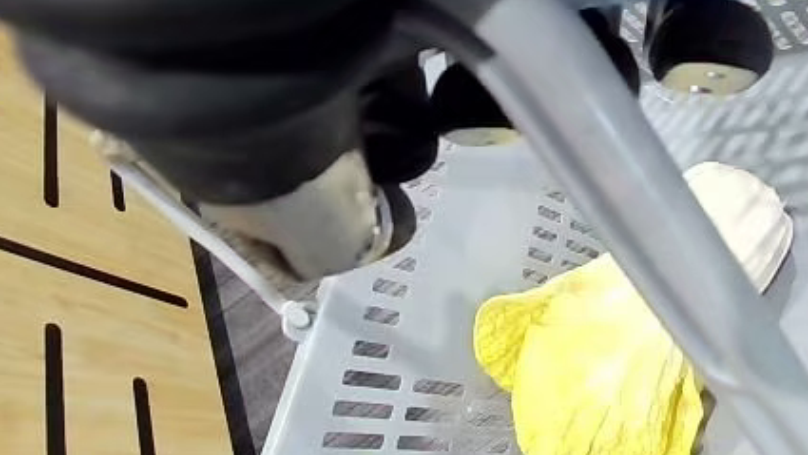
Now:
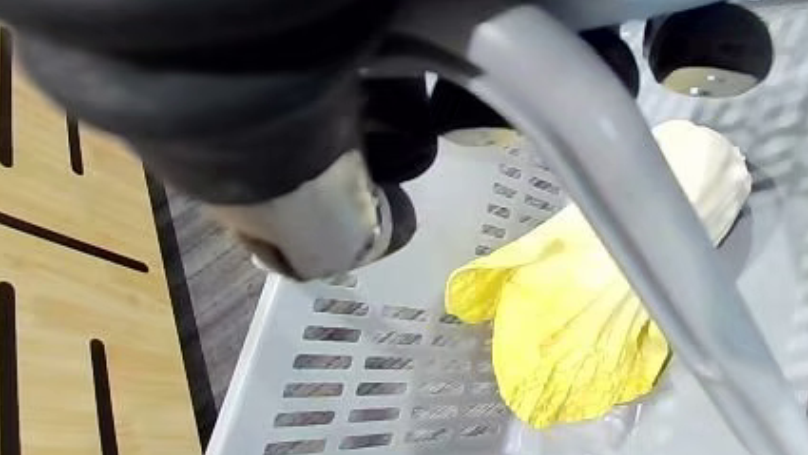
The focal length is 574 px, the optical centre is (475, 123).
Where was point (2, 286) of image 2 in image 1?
[50, 328]
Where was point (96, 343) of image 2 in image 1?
[138, 382]
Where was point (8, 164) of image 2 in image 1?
[54, 204]
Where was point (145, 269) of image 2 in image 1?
[184, 304]
